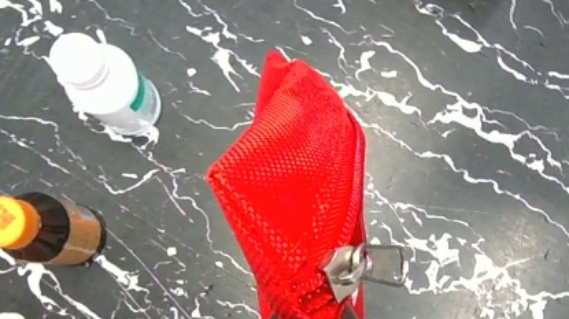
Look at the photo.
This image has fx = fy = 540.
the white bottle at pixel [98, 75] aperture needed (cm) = 4.5
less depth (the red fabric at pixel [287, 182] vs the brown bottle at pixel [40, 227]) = red fabric
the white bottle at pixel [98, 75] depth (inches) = 12.3
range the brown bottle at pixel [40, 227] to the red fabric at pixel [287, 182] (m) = 0.271
